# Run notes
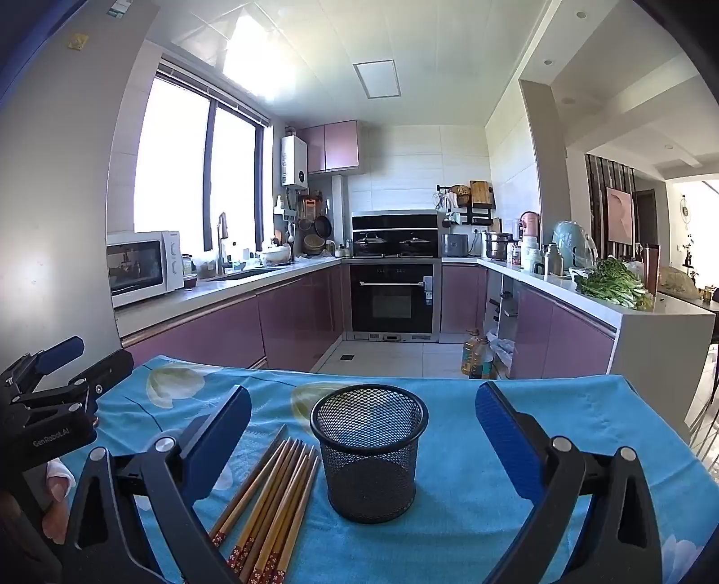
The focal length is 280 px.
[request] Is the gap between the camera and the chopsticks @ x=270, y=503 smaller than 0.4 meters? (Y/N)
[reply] Y.
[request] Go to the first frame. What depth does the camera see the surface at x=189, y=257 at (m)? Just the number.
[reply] 1.36
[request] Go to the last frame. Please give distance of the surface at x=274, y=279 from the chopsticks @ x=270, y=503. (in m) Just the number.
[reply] 1.24
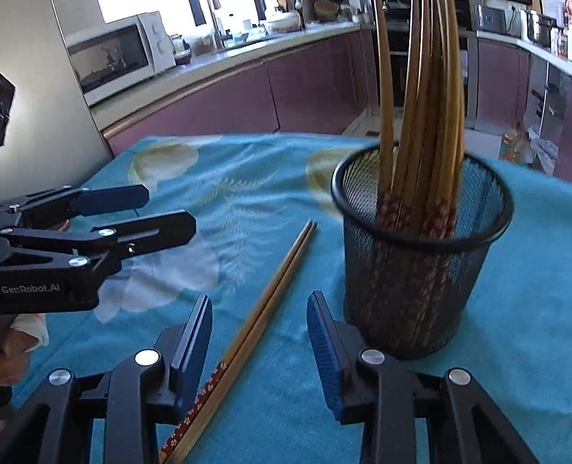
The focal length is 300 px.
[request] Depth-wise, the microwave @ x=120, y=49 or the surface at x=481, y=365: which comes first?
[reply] surface at x=481, y=365
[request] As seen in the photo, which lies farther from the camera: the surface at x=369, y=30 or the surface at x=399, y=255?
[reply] surface at x=369, y=30
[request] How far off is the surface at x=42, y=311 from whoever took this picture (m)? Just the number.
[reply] 0.08
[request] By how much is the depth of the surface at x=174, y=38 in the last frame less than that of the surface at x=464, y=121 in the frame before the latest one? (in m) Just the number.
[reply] 1.04
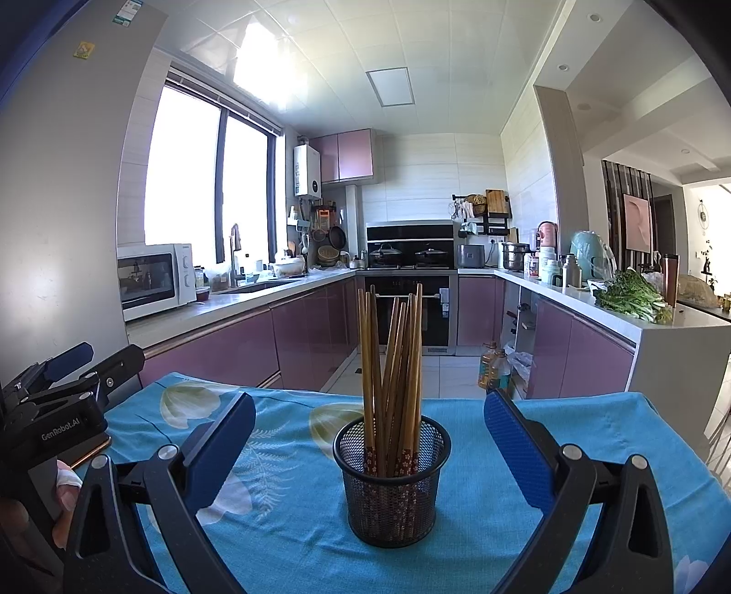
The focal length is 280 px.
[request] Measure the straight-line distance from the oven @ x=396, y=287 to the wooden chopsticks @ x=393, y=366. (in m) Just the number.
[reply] 2.22
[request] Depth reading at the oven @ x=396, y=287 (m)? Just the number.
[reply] 2.43
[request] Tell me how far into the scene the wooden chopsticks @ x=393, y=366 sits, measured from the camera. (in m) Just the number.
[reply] 0.24
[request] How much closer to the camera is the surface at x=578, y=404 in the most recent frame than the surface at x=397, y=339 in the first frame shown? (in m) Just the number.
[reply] 2.21
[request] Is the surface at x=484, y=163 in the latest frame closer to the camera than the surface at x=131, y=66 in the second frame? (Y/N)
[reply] N.
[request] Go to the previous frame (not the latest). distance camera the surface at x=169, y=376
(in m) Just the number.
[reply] 0.07
